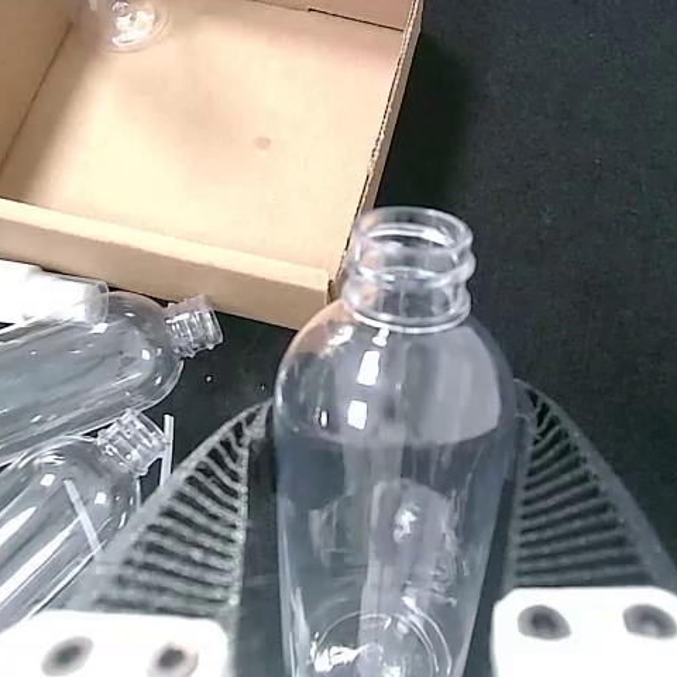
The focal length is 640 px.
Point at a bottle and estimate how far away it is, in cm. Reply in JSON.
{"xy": [35, 381], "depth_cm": 21.6}
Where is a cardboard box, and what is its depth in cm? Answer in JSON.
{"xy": [208, 161], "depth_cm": 26.6}
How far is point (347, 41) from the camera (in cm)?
28.6
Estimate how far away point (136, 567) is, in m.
0.090
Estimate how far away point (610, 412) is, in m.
0.231
